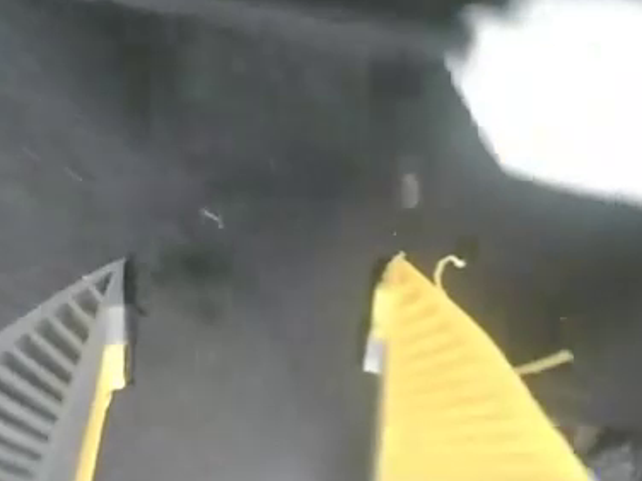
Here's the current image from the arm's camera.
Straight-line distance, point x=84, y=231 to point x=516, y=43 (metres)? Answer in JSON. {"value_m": 0.086}
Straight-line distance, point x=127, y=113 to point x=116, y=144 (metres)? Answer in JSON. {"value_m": 0.007}
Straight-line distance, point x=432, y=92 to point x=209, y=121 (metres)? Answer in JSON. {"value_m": 0.041}
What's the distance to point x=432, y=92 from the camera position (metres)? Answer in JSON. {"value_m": 0.144}
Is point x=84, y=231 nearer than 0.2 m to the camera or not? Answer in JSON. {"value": true}
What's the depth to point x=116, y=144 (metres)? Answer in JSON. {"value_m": 0.133}
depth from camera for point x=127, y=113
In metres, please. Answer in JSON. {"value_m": 0.130}
